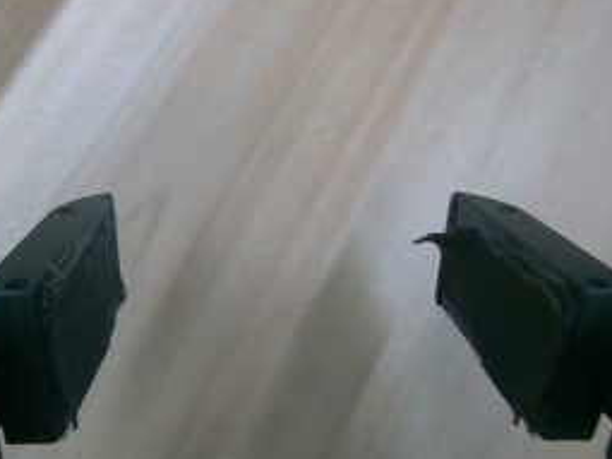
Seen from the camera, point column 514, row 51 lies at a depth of 149 mm.
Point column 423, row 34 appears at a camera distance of 145 mm.
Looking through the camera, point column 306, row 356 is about 122 mm away.
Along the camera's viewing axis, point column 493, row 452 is 125 mm out.
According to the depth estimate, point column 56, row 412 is 71 mm from the camera.
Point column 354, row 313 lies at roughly 126 mm from the camera.
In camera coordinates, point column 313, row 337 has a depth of 124 mm.
